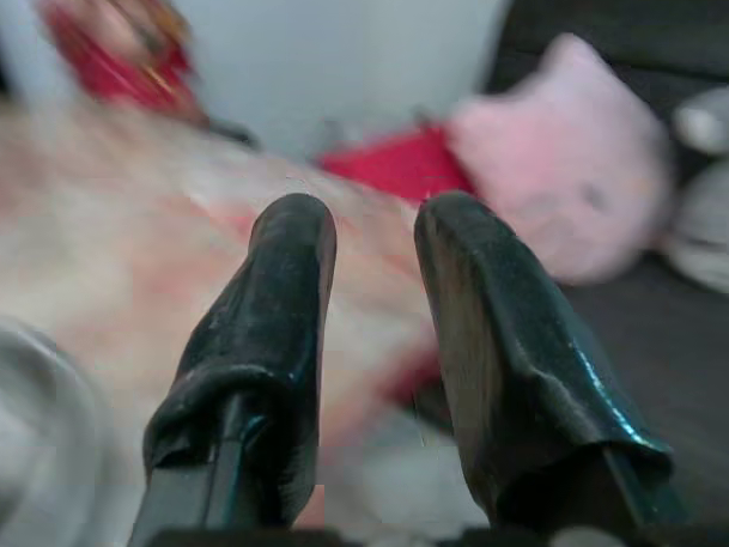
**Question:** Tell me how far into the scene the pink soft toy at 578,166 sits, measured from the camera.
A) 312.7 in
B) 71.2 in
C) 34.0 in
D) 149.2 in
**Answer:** C

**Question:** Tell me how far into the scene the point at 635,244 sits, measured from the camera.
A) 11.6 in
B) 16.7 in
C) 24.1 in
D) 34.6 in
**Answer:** D

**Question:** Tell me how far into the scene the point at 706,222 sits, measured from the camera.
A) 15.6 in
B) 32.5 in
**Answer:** B

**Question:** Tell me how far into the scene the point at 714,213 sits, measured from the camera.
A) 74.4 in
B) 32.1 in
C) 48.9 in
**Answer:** B

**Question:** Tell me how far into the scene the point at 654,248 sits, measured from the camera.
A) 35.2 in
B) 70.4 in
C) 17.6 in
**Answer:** A

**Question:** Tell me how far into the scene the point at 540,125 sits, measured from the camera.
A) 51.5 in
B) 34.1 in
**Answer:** B

